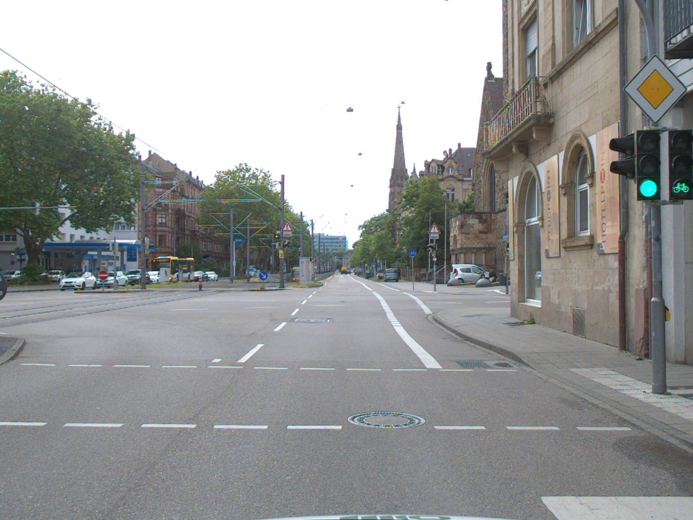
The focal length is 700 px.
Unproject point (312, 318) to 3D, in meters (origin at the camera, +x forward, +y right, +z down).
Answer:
(22.03, -1.08, 1.74)

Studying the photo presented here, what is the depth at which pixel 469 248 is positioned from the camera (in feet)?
231

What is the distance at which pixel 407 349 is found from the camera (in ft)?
44.8

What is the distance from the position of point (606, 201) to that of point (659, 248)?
1922 mm

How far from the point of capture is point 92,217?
242 feet

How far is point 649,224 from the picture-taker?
11268 mm

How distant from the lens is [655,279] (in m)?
11.1

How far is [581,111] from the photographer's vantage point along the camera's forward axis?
14.3m

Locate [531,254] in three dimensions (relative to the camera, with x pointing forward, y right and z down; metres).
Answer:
(19.51, 5.19, -0.16)

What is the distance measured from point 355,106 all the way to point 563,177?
2141 cm

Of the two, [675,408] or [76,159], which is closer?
[675,408]

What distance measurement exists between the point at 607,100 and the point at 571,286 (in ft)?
12.9

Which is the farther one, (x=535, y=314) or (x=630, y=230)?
(x=535, y=314)

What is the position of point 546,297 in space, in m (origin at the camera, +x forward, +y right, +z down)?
(16.83, 4.83, 0.85)

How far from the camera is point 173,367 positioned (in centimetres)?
1052

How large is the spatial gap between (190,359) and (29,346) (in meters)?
3.78

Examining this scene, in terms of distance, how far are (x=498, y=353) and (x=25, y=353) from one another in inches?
326

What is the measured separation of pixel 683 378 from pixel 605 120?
5.40m

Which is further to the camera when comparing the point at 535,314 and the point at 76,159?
the point at 76,159

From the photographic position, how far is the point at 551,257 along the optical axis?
1643cm

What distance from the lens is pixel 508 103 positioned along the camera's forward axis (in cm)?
1861

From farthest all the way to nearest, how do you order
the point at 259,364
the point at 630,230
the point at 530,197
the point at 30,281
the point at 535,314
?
the point at 30,281, the point at 530,197, the point at 535,314, the point at 630,230, the point at 259,364

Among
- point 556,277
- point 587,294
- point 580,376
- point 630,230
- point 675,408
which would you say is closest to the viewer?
point 675,408
